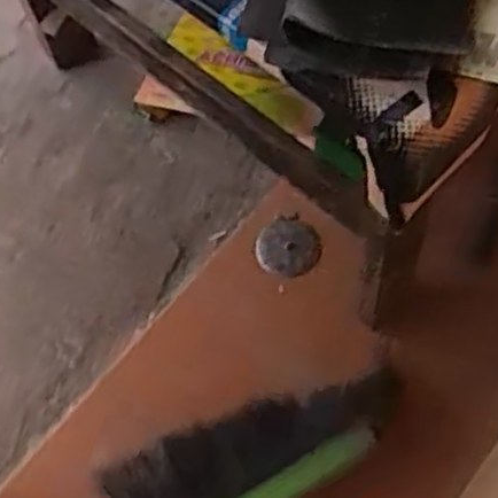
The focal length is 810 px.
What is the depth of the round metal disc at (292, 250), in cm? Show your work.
Opposite edges: (254, 246), (322, 246)
Physical size ~ 8.4 cm
Apparent size = 322 - 254 = 68 px
Depth = focal length * physical size / apparent size = 810 * 8.4 / 68 = 100.1 cm
